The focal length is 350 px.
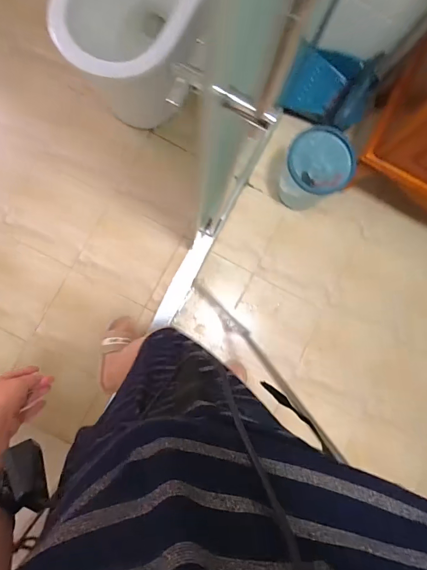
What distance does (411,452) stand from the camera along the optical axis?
1348mm

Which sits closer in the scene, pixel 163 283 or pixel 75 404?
pixel 75 404

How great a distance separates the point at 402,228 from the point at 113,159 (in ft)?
3.72

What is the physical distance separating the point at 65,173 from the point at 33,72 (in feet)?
1.20

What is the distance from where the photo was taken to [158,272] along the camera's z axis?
1.32m

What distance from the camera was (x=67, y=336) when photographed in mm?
1224

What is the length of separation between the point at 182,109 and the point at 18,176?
0.66 metres

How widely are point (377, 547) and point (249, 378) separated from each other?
43.11 inches

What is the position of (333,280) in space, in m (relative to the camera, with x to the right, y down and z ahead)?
(0.467, -0.019, 1.368)

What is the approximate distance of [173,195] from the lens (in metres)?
1.36

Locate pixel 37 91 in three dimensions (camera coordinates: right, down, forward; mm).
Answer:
(-642, -704, 1280)

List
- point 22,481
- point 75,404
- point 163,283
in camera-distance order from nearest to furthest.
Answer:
point 22,481, point 75,404, point 163,283

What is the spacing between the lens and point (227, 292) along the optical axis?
1.34m

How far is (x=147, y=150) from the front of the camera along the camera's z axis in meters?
1.36

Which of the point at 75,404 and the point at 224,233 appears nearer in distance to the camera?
the point at 75,404

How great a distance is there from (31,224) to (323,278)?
111.6cm

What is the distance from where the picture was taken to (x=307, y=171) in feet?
4.28

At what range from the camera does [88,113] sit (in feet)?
4.32

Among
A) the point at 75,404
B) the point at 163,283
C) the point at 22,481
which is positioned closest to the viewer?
the point at 22,481

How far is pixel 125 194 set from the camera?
1.35 m

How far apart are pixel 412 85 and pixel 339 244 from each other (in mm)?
550

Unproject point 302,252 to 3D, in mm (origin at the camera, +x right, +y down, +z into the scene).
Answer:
(345, -126, 1360)

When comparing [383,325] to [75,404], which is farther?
[383,325]
